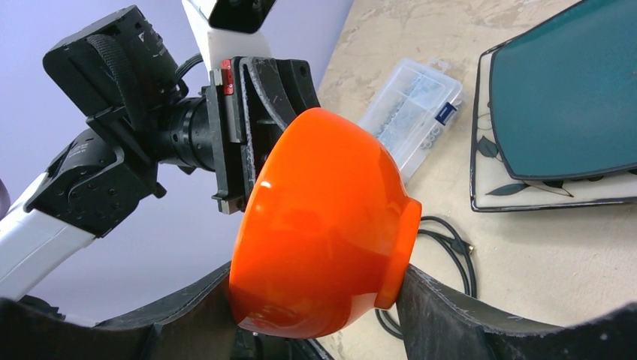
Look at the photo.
Range to the surface at (42,168)? 0.560 metres
Give me the range from the camera to the surface at (547,190). 0.295 metres
Say whether the surface at (332,230) is located less than 0.2 metres from the camera that shot this. Yes or no? Yes
Order the surface at (233,28) and the surface at (412,241) by distance to the camera: which is closest? The surface at (412,241)
If I drew a straight line from the surface at (412,241) to the surface at (332,230), how long would it be? 0.034 metres
Is the surface at (204,262) more than 0.47 metres from where the picture was taken? Yes or no? Yes
From this vantage point, how far off is the surface at (406,207)? 0.125 metres
Compute the norm of the vector from the surface at (406,207) to the surface at (233,28). 0.159 metres
